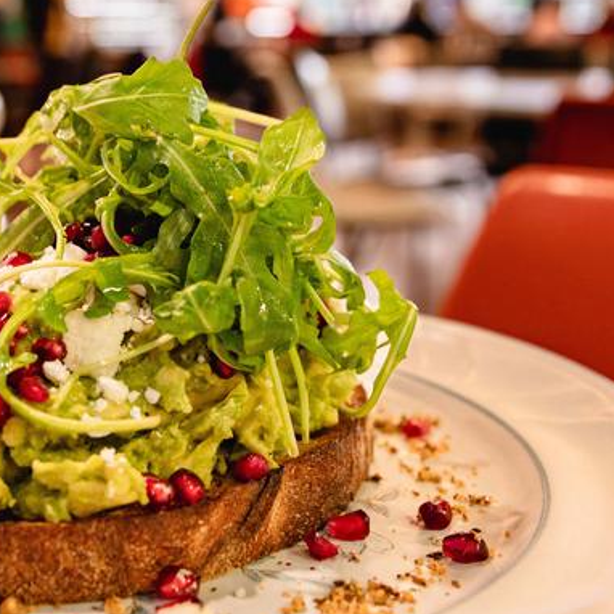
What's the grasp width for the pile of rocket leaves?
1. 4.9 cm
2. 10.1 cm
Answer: 2
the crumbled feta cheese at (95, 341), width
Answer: 2.0 cm
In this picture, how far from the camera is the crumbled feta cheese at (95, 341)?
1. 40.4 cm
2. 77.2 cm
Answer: 1
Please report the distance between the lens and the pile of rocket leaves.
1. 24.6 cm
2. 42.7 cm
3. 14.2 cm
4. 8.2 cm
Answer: 2
